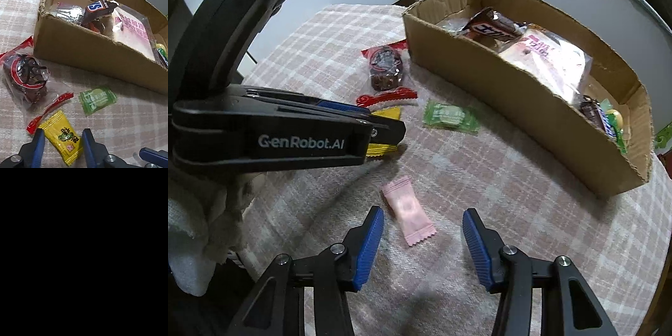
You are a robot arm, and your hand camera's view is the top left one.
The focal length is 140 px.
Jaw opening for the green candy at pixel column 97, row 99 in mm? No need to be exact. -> 24 mm
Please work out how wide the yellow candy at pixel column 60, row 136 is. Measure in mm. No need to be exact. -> 25 mm
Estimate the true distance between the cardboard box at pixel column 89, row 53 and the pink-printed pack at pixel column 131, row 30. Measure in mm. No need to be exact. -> 97 mm
